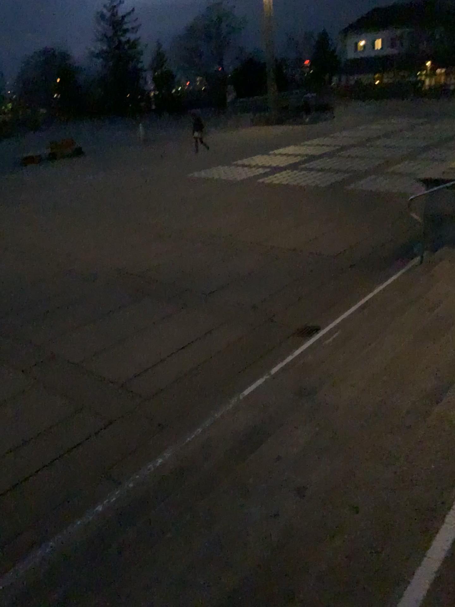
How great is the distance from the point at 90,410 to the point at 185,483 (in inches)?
66.4

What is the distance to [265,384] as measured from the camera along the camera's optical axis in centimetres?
426

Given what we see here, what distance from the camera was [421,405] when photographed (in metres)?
2.72

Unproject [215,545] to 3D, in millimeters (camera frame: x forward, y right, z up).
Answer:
(2303, -49, -1133)

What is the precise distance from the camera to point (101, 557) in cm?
262

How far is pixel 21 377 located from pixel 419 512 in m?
4.10

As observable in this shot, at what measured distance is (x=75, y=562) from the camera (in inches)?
106

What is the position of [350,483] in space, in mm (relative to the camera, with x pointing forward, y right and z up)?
(2311, 569, -855)

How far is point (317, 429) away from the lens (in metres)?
3.03

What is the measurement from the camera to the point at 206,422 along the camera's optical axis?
4.01 m

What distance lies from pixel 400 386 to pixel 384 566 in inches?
58.4

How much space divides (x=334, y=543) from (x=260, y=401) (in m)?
1.99

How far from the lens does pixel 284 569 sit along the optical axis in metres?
1.95

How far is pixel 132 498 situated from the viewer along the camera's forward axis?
10.5 feet

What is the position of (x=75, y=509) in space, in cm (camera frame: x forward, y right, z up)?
(333, -99, -141)

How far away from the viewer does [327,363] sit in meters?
4.14

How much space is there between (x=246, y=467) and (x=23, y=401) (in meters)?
2.64
